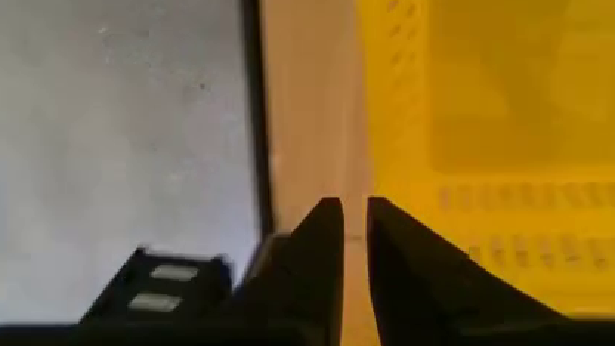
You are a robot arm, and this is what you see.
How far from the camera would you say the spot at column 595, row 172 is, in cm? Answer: 18cm
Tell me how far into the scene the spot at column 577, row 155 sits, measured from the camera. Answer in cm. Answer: 18cm
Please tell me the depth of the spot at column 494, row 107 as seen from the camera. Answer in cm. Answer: 18cm
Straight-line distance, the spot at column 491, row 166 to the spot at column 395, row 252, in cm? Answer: 13cm
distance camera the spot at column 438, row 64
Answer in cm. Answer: 17cm
